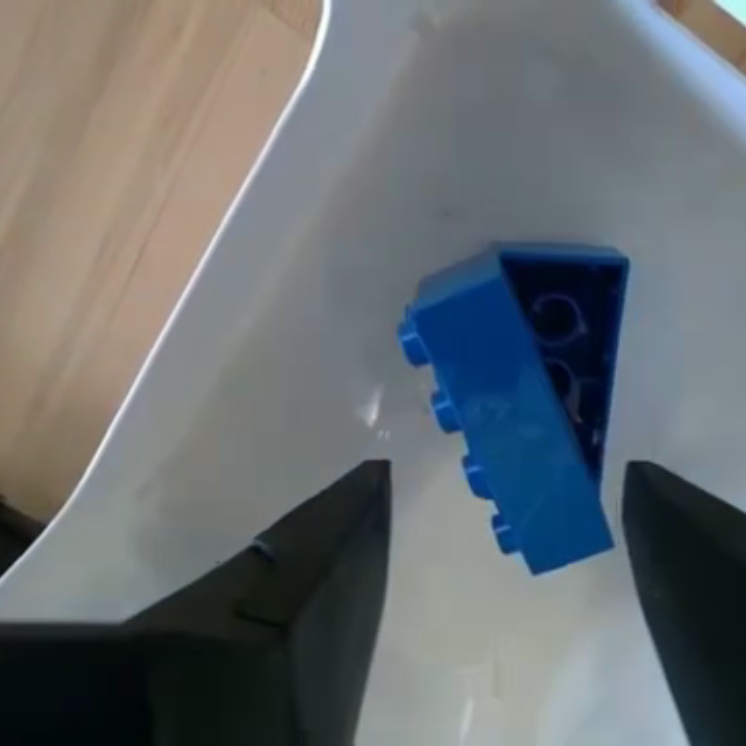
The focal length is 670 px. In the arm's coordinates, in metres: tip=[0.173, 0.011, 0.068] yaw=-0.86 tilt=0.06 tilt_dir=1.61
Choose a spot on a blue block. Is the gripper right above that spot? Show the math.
Blue block: at (514, 318)
Where the gripper would land: (513, 432)
Offset right in the picture ≈ 0.000 m
Offset up in the picture ≈ 0.023 m
Picture right, in the arm's axes = (cos(yaw), sin(yaw)) = (cos(-0.86), sin(-0.86)) = (0.652, -0.758)
Picture up, in the arm's axes = (-sin(yaw), cos(yaw)) = (0.758, 0.652)
Move = offset right · picture right + offset up · picture up = 0.000 · (0.652, -0.758) + 0.023 · (0.758, 0.652) = (0.017, 0.015) m
New position = tip + move = (0.173, 0.011) + (0.017, 0.015) = (0.190, 0.026) m
Distance to move = √(0.017² + 0.015²) = 0.023 m
Lined up (within 0.02 m)? 0.023 ≥ 0.02, so no
